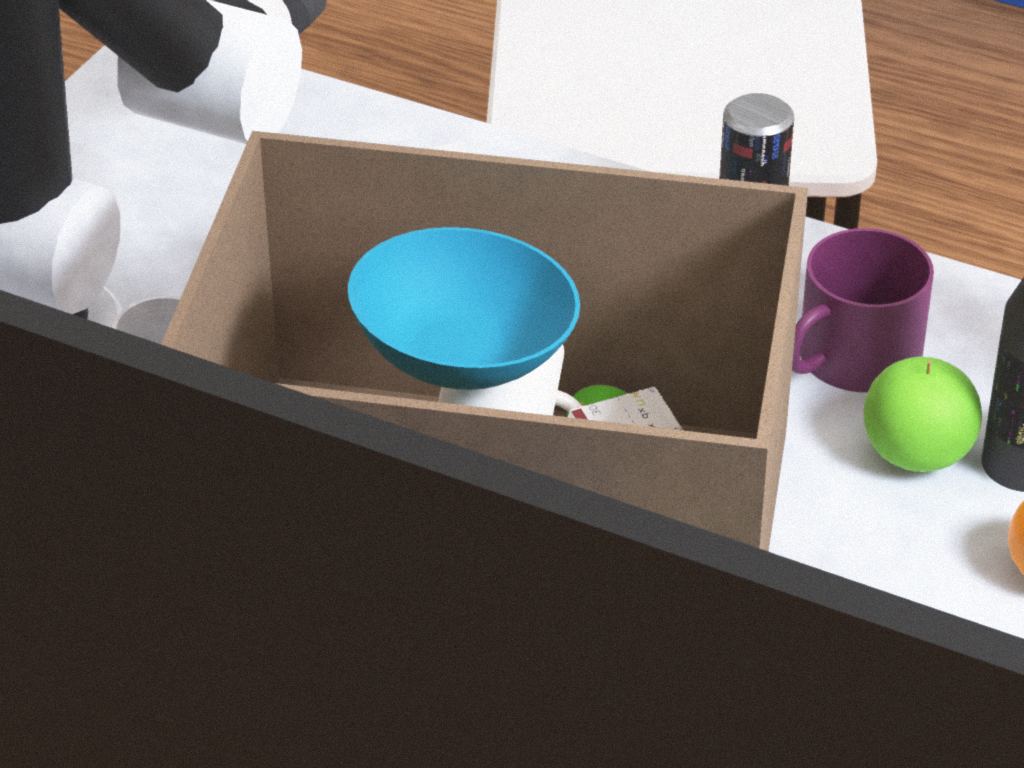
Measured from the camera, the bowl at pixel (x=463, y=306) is 5.9 feet away.
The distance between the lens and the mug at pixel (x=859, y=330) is 6.3 feet.
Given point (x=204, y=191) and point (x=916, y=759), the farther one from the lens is point (x=204, y=191).
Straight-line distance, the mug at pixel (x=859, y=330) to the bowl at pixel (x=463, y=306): 1.0 feet.
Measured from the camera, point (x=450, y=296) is 5.9 feet away.
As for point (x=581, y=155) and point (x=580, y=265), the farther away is point (x=581, y=155).
